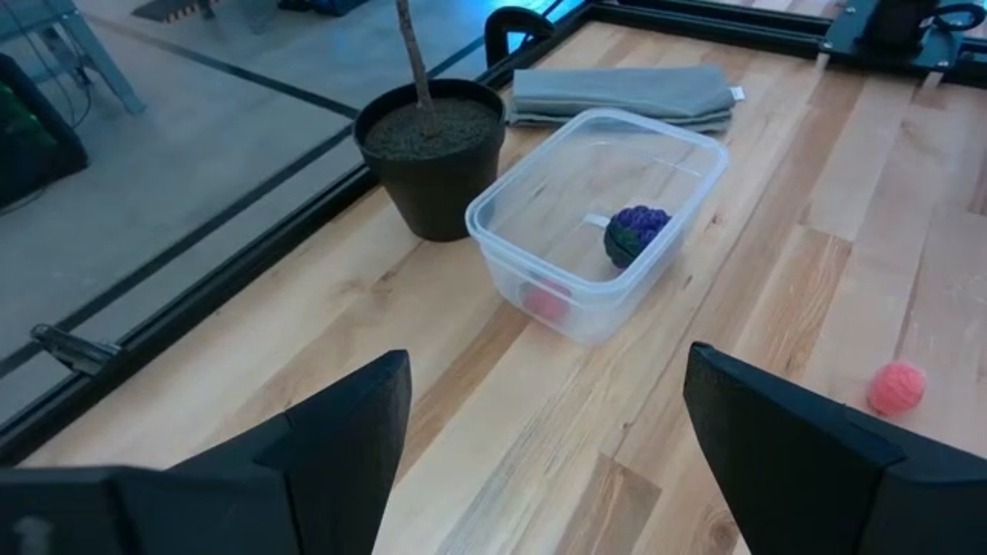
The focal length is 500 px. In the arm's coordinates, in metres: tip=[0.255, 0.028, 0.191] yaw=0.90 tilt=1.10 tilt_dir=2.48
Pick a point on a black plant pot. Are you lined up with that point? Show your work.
Black plant pot: pixel (434, 185)
Where the gripper would land if lowered vertically: below the image
Error right in the image ≈ -0.063 m
Error up in the image ≈ 0.249 m
Image right, in the arm's axes = (cos(yaw), sin(yaw)) = (cos(0.90), sin(0.90)) = (0.622, 0.783)
Image up, in the arm's axes = (-sin(yaw), cos(yaw)) = (-0.783, 0.622)
Move = error right · image right + error up · image up = -0.063 · (0.622, 0.783) + 0.249 · (-0.783, 0.622) = (-0.234, 0.106) m
Goal = tip + move = (0.255, 0.028) + (-0.234, 0.106) = (0.021, 0.134) m
Length of the move = √((-0.234)² + 0.106²) = 0.257 m
Lined up (within 0.02 m)? 0.257 ≥ 0.02, so no
